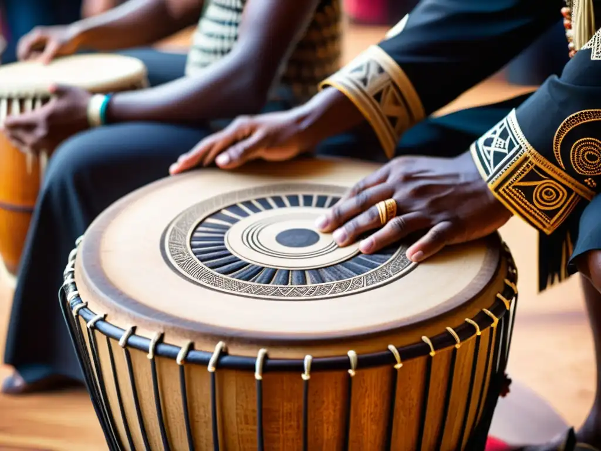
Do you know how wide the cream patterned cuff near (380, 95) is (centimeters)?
6.5 cm
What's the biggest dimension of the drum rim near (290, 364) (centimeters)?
36.9 cm
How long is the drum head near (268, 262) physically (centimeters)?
38.4 cm
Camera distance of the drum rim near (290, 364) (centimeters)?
80.3 cm
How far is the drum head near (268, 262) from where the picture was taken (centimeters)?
92.9 cm
